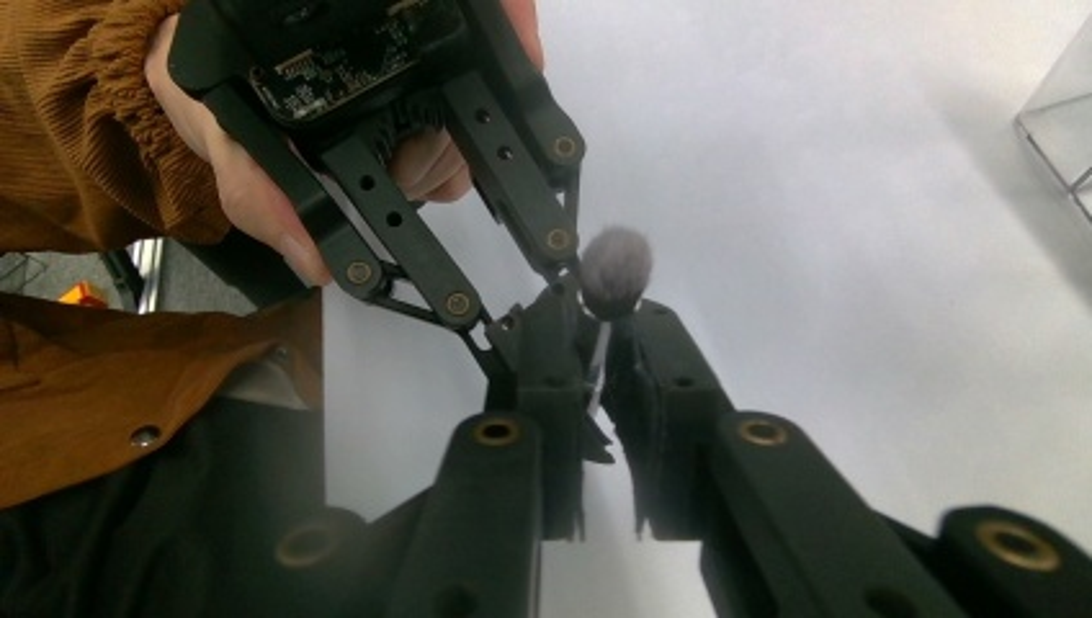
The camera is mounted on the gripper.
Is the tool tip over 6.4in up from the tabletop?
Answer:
No.
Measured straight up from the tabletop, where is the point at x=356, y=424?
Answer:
The point at x=356, y=424 is 0.0in above the tabletop.
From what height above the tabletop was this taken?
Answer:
The camera is 9.0in above the tabletop.
